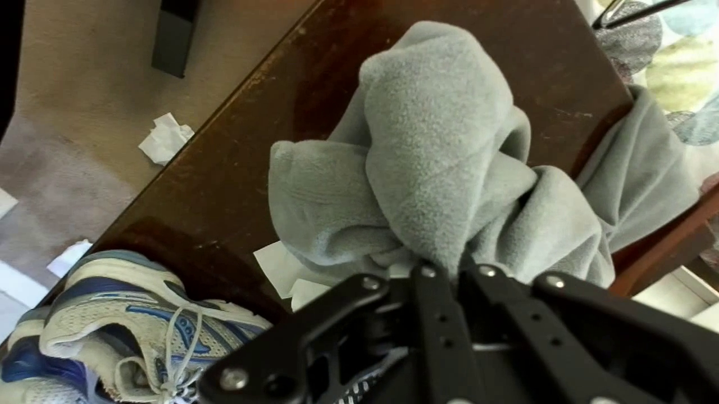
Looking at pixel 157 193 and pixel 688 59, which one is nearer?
pixel 157 193

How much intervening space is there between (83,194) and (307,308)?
143.4cm

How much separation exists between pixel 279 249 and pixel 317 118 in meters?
0.150

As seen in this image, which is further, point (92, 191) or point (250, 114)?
point (92, 191)

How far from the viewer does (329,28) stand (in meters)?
0.346

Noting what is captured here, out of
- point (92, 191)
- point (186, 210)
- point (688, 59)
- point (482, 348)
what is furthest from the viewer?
point (92, 191)

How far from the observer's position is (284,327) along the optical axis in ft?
0.331

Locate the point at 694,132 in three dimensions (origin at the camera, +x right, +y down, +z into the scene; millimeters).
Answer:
(638, -140, 794)

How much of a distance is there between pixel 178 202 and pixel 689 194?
0.533m

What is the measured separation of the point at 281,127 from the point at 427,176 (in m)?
0.269

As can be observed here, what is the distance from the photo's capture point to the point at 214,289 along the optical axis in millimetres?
470

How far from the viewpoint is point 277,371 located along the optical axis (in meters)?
0.087

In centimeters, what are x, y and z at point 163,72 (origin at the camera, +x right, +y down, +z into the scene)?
(-53.7, -35.8, 111.4)

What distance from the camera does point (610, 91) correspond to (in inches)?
15.36

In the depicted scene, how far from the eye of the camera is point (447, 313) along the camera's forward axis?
99 millimetres

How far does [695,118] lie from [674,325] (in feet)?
2.978

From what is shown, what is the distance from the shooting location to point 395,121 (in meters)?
0.149

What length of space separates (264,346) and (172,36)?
1106mm

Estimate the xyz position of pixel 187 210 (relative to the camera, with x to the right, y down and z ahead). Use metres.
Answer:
(-0.178, 0.006, 0.420)

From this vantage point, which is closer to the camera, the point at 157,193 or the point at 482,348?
the point at 482,348

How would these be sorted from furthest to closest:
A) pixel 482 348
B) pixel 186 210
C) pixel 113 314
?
pixel 186 210 > pixel 113 314 > pixel 482 348

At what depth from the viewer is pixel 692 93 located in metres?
0.776

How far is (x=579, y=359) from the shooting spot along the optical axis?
0.082m
